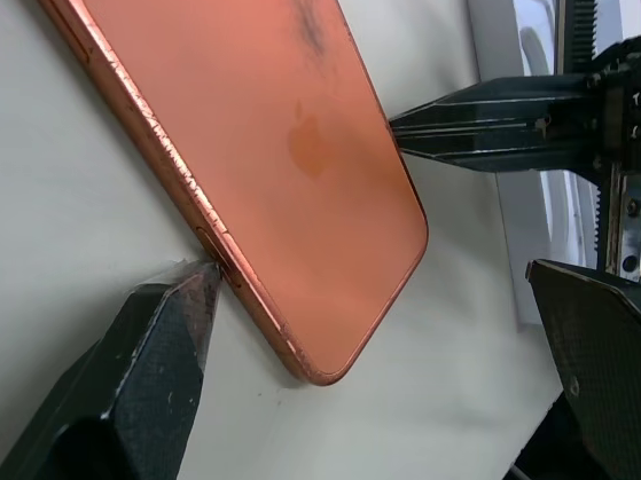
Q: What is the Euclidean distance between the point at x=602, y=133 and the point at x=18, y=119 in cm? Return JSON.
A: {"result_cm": 16.3}
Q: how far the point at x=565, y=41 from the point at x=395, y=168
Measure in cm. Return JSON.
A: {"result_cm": 9.3}
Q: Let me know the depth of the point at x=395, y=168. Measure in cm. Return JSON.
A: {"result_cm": 14.1}
